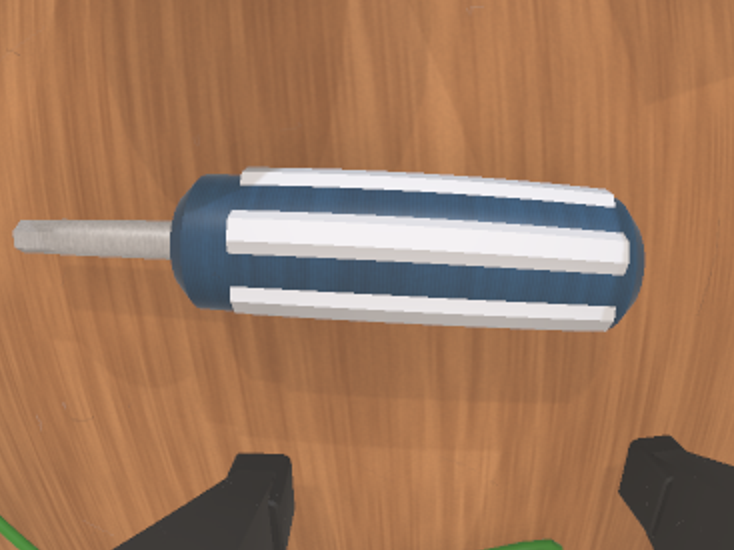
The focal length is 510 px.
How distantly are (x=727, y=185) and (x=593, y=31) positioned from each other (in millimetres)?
40

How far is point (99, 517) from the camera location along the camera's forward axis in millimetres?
114

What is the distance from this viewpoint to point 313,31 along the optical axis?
79 mm

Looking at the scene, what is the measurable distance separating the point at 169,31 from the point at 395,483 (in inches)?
3.95

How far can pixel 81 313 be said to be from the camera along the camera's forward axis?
9.6cm

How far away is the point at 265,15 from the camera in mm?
78

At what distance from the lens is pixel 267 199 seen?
6.9 cm

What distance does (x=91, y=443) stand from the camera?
10.6 centimetres

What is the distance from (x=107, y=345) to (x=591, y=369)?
99 mm

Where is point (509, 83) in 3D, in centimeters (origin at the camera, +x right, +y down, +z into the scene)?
(2.4, -3.2, 8.0)

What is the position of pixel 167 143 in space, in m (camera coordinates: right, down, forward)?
(-0.036, -0.024, 0.085)

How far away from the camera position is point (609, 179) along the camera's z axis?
84 millimetres

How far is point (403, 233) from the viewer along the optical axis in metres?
0.066
